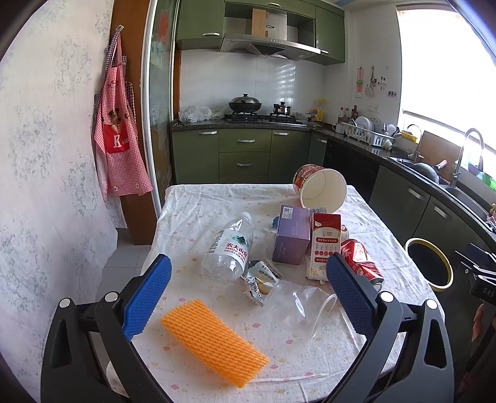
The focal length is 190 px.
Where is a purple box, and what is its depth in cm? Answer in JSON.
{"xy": [291, 234], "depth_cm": 29.7}
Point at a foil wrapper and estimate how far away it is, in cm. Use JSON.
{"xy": [259, 281], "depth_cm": 27.0}
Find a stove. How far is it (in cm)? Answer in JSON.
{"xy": [257, 118], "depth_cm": 171.0}
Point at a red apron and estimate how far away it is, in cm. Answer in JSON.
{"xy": [118, 130], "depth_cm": 79.3}
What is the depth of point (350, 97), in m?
1.57
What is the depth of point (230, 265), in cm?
27.9
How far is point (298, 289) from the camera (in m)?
0.29
